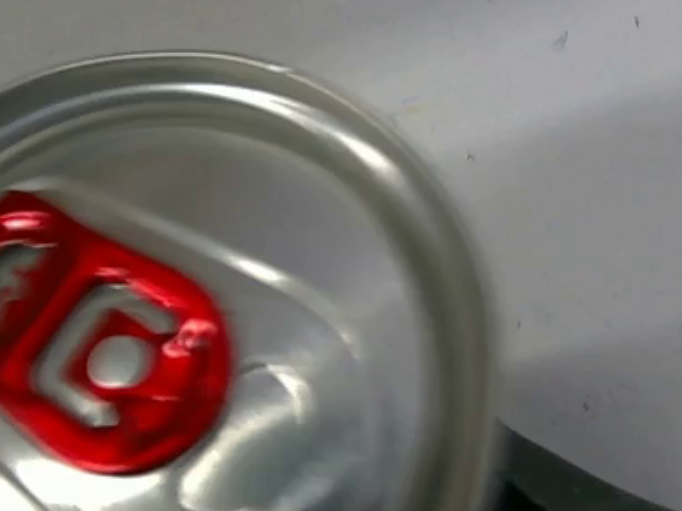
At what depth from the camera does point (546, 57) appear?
20.1 centimetres

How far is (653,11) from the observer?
20.1cm

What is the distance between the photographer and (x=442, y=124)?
0.651 ft

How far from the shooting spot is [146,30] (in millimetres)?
224

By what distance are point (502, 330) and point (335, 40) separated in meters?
0.097

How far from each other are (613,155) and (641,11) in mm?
44

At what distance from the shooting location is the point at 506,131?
0.195 m

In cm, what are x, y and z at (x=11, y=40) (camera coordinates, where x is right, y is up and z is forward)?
(-10.8, 7.0, 23.0)

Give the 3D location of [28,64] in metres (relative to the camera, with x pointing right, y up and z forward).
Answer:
(-0.100, 0.061, 0.226)

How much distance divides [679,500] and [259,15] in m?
0.173

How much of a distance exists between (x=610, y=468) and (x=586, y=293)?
0.042 meters

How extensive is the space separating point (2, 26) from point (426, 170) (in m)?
0.149

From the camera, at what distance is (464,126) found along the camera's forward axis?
0.197m

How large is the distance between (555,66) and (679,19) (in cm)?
3.5

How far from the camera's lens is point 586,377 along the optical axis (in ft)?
0.562

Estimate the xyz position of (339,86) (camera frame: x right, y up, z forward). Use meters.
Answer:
(-0.001, 0.048, 0.208)

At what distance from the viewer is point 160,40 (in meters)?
0.221

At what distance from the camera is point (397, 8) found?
0.699 feet
